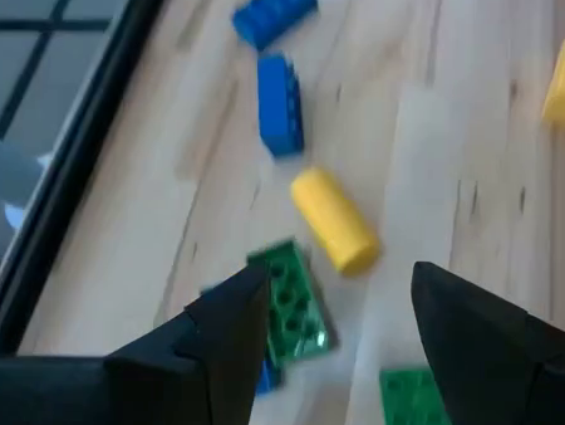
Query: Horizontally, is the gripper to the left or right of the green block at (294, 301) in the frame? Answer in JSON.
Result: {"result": "right"}
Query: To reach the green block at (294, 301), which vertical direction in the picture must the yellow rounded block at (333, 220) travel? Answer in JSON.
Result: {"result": "down"}
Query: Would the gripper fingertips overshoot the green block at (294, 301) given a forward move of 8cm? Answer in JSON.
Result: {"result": false}
